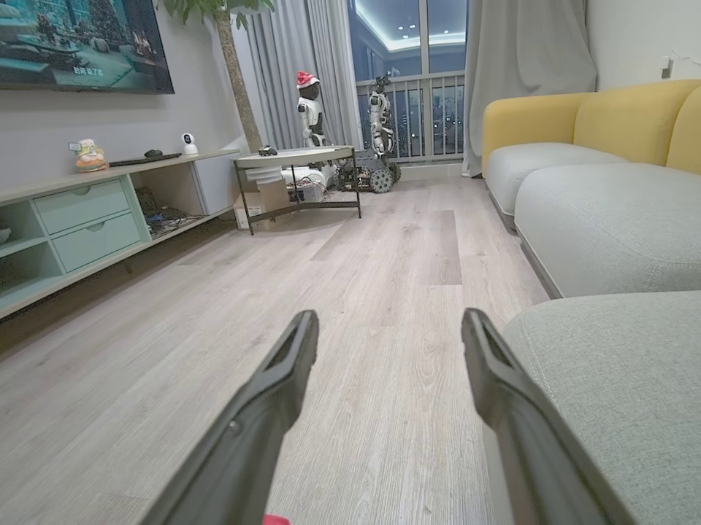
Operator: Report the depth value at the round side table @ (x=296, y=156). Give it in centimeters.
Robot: roughly 221.1 centimeters
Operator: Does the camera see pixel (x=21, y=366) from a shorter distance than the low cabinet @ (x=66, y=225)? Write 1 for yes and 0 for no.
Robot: 1
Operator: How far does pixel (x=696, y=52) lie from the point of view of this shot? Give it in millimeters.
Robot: roughly 1569 millimeters
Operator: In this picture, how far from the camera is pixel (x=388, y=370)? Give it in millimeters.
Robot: roughly 954 millimeters
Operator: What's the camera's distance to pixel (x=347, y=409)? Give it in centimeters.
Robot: roughly 84.2 centimeters
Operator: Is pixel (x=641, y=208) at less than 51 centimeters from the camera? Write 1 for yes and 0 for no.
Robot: 0
